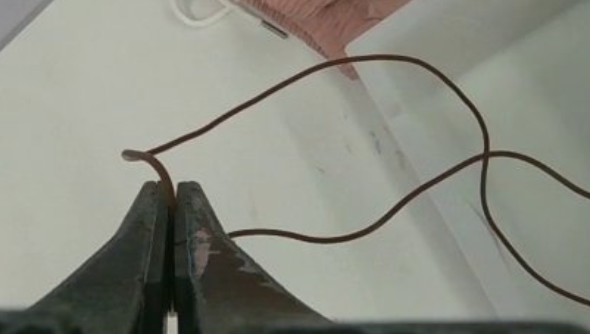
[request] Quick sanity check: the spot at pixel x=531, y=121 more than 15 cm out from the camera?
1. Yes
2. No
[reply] 1. Yes
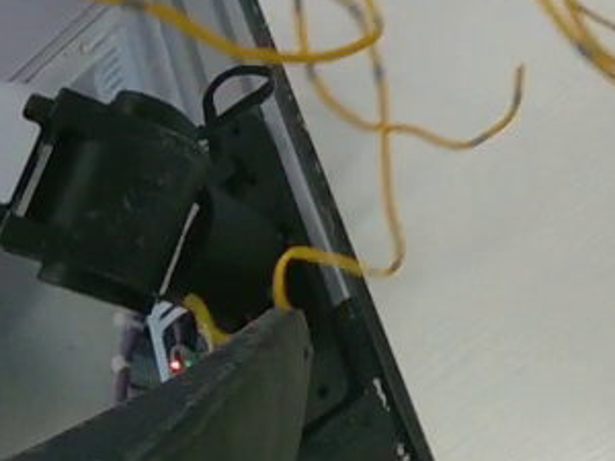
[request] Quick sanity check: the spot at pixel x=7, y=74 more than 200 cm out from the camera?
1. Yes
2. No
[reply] 2. No
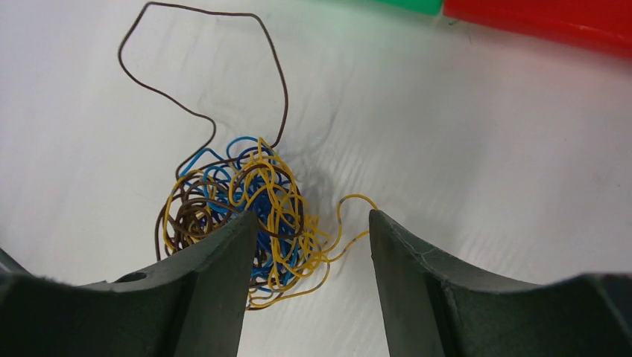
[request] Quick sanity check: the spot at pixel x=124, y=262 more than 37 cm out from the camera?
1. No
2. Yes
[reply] 1. No
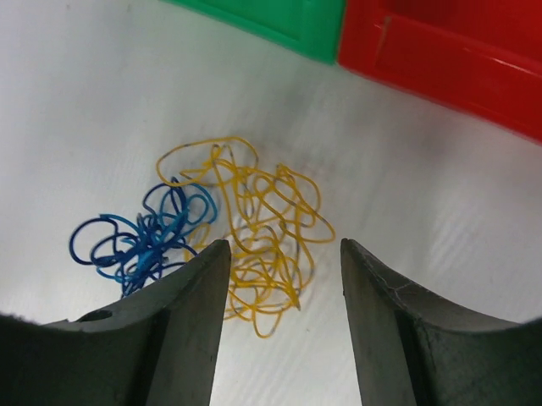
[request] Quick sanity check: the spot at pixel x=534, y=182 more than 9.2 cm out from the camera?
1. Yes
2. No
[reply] 1. Yes
